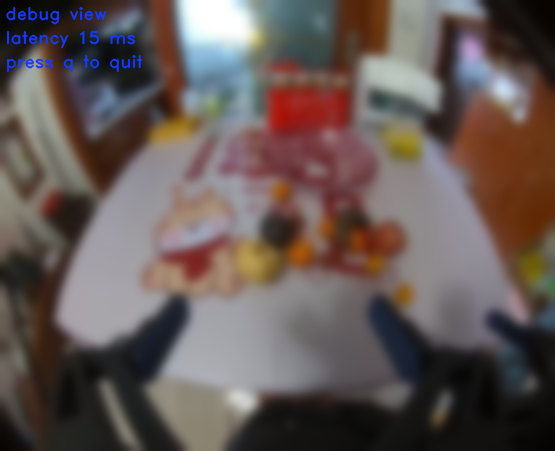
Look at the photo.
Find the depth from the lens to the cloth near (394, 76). around 442 mm
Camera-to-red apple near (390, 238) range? around 334 mm
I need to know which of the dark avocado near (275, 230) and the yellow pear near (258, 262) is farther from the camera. the dark avocado
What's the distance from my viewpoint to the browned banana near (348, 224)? around 344 mm
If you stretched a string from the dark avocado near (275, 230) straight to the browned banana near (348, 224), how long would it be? around 123 mm
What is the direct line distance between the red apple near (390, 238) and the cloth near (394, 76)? around 532 mm
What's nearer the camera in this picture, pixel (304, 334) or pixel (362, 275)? pixel (304, 334)
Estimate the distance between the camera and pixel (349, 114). around 727 mm
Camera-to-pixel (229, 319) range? around 310 mm
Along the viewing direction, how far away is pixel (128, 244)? around 397 mm
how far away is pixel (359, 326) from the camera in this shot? around 296 mm
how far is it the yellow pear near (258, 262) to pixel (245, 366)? around 157 mm
